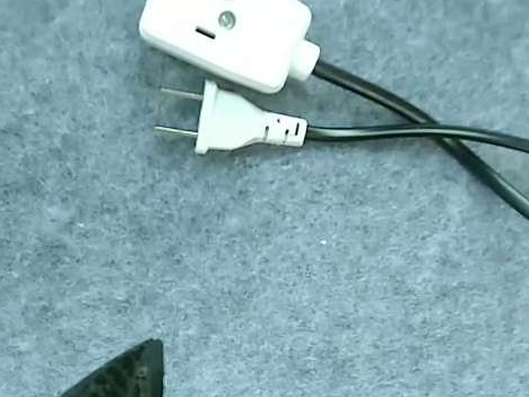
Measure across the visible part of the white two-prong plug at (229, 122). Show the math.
True span ≈ 1.9 cm
Opposite edges: (218, 149), (240, 96)
Span in the image = √((240 - 218)² + (149 - 96)²) = 57 px
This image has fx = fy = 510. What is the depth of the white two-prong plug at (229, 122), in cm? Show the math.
Distance from the camera = focal length × true span / span in the image = 510 × 1.9 / 57 = 17.0 cm
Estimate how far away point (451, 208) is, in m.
0.194
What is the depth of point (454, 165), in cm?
18.9
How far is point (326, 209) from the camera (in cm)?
19.5
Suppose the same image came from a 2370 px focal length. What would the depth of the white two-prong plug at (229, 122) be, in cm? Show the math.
Distance from the camera = focal length × true span / span in the image = 2370 × 1.9 / 57 = 79.0 cm
